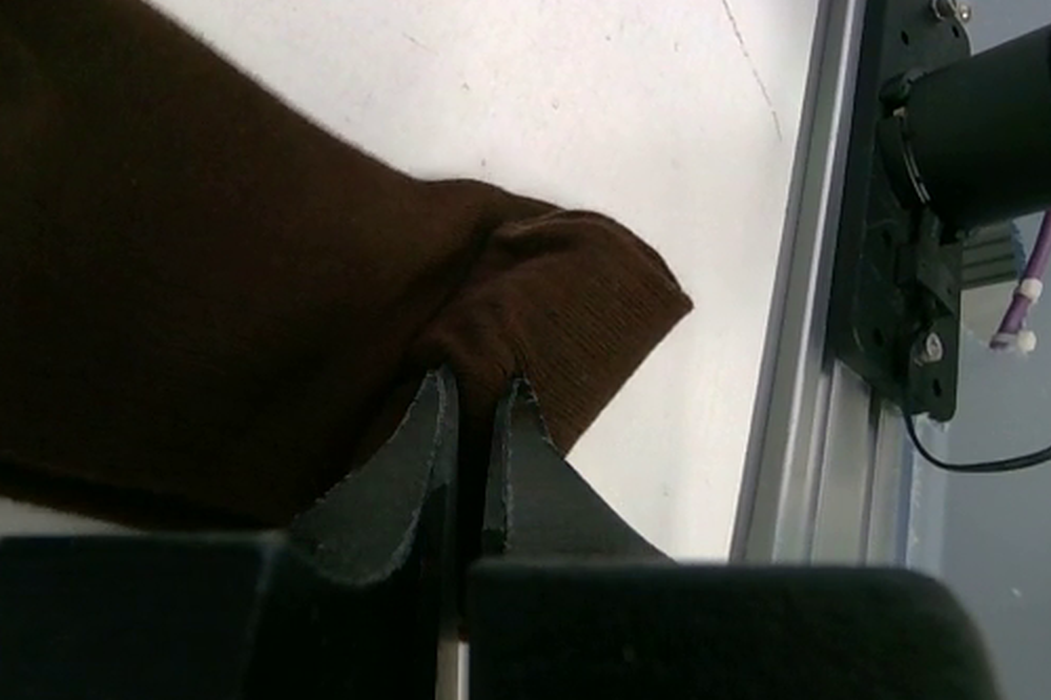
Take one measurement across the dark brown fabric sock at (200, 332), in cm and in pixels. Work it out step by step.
True size ≈ 8.1 cm
Opposite edges: (112, 517), (304, 117)
Size in pixels = √((304 - 112)² + (517 - 117)²) = 444 px
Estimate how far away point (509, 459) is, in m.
0.10
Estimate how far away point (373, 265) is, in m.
0.16
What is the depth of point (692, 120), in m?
0.25
